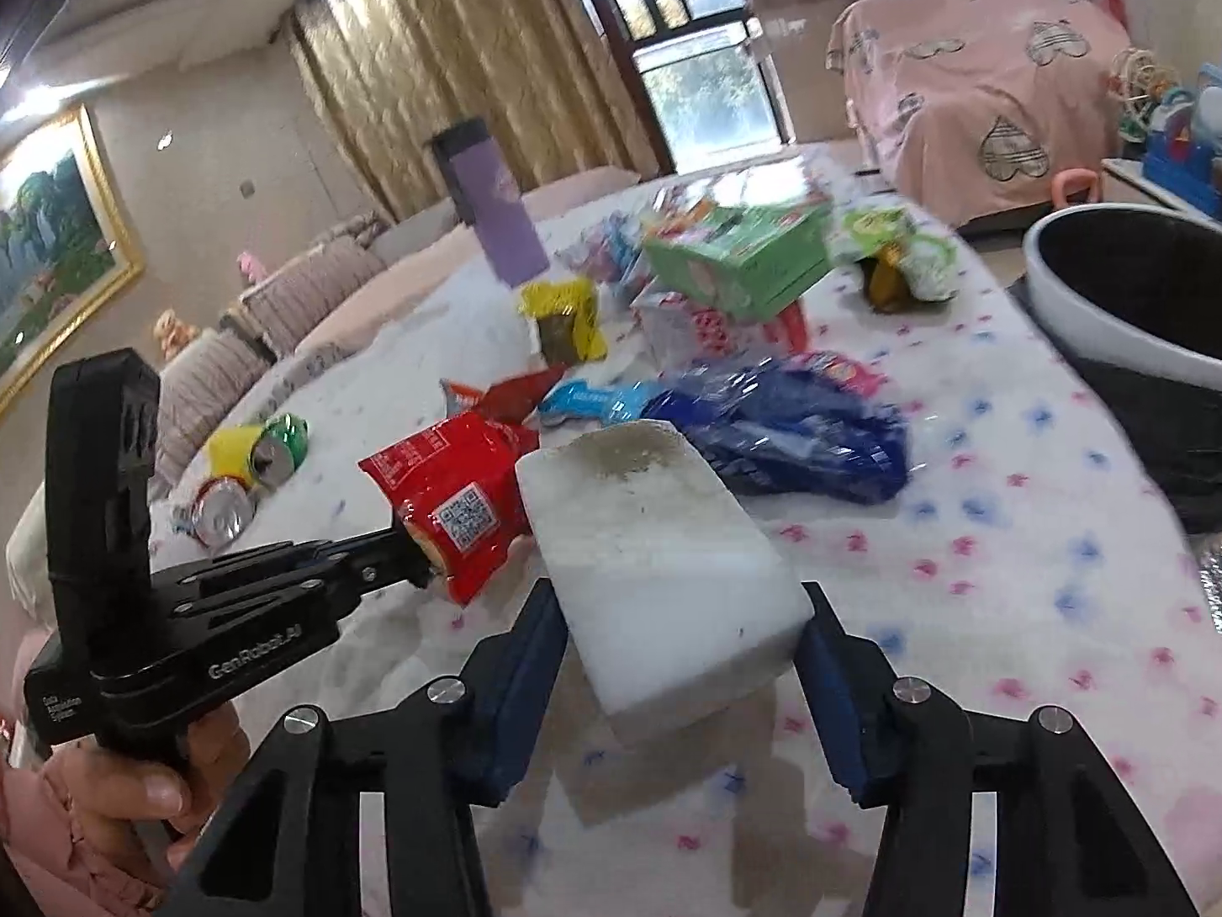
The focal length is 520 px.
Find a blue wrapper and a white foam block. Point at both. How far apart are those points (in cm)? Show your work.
Blue wrapper: pixel (798, 426), depth: about 16.5 cm
White foam block: pixel (655, 545), depth: about 11.0 cm
Offset in the image plane: about 5.3 cm
Depth offset = 16.5 - 11.0 = 5.5 cm
Distance = sqrt(offset in the image plane^2 + depth offset^2) = sqrt(5.3^2 + 5.5^2) = 7.6 cm
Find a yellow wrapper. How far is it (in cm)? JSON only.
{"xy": [567, 313], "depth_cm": 30.5}
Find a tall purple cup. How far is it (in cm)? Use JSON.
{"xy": [495, 212], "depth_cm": 46.6}
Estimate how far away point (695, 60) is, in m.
2.82
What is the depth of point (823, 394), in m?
0.17
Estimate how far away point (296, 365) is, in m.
1.46
